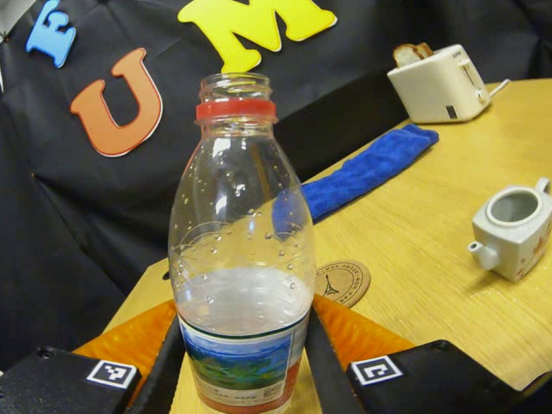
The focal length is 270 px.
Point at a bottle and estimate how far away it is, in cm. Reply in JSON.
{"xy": [243, 264], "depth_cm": 8.6}
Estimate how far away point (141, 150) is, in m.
0.653
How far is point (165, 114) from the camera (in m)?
0.632
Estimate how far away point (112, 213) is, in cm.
69.2
